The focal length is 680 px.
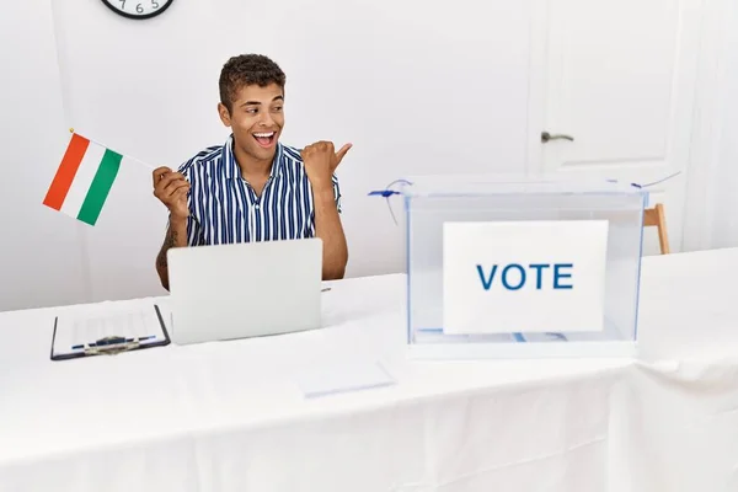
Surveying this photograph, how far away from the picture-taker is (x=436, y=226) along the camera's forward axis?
111 cm

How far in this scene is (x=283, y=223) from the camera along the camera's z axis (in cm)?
189

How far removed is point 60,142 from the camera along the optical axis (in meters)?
2.32

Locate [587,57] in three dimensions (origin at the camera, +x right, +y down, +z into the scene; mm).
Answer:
(965, -835, 3025)

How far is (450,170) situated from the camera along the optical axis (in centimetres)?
287

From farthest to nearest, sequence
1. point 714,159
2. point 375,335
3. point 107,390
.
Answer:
1. point 714,159
2. point 375,335
3. point 107,390

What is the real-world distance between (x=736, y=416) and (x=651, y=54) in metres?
2.37

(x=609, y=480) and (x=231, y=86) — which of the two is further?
(x=231, y=86)

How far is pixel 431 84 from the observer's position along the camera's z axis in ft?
9.07

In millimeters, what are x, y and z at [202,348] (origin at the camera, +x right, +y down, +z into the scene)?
(-291, 179, 1195)

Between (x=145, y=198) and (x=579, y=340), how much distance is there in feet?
5.90

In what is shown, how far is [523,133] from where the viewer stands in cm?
296

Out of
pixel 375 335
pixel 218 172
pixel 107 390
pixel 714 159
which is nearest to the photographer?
pixel 107 390

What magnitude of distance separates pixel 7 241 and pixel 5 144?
330 mm

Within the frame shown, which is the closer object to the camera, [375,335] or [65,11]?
[375,335]

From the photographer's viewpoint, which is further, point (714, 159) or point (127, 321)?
point (714, 159)

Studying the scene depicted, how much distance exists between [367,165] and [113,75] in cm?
99

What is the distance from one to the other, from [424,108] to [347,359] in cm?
180

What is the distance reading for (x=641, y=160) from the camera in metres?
3.21

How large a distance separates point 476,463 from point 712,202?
2.75 m

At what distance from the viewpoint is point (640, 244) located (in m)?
1.13

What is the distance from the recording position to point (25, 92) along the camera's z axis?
2.26m

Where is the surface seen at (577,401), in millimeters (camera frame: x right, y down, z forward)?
(333, 248, 1092)
